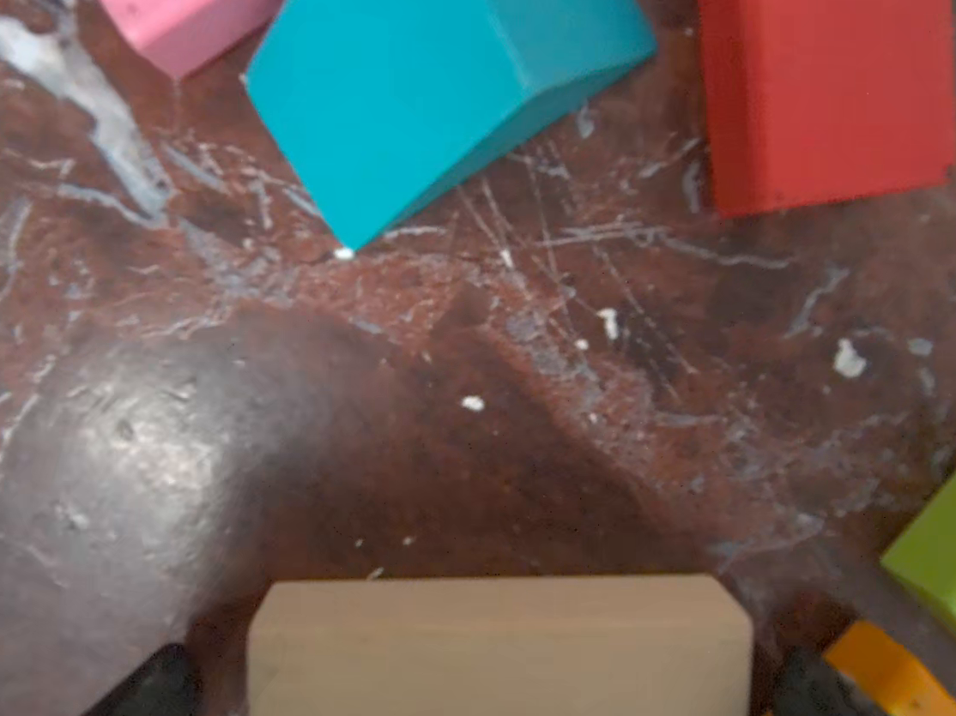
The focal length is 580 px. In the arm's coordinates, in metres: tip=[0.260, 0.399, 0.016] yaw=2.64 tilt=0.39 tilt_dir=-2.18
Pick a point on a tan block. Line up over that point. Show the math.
Tan block: at (493, 685)
Where the gripper would land: (471, 672)
Gap right in the image ≈ 0.003 m
Gap up in the image ≈ 0.003 m
Image right, in the arm's axes = (cos(yaw), sin(yaw)) = (cos(2.64), sin(2.64)) = (-0.877, 0.481)
Image up, in the arm's axes = (-sin(yaw), cos(yaw)) = (-0.481, -0.877)
Move = gap right × image right + gap up × image up = 0.003 × (-0.877, 0.481) + 0.003 × (-0.481, -0.877) = (-0.004, -0.001) m
New position = tip + move = (0.260, 0.399) + (-0.004, -0.001) = (0.256, 0.398) m
Length of the move = √((-0.004)² + (-0.001)²) = 0.004 m
Lined up already (within 0.02 m)? 0.004 < 0.02, so yes
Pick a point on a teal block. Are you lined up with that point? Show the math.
Teal block: at (442, 26)
Where the gripper would land: (471, 672)
Gap right in the image ≈ -0.004 m
Gap up in the image ≈ 0.087 m
Image right, in the arm's axes = (cos(yaw), sin(yaw)) = (cos(2.64), sin(2.64)) = (-0.877, 0.481)
Image up, in the arm's axes = (-sin(yaw), cos(yaw)) = (-0.481, -0.877)
Move = gap right × image right + gap up × image up = -0.004 × (-0.877, 0.481) + 0.087 × (-0.481, -0.877) = (-0.038, -0.078) m
New position = tip + move = (0.260, 0.399) + (-0.038, -0.078) = (0.222, 0.321) m
Length of the move = √((-0.038)² + (-0.078)²) = 0.087 m
Lined up (within 0.02 m)? 0.087 ≥ 0.02, so no
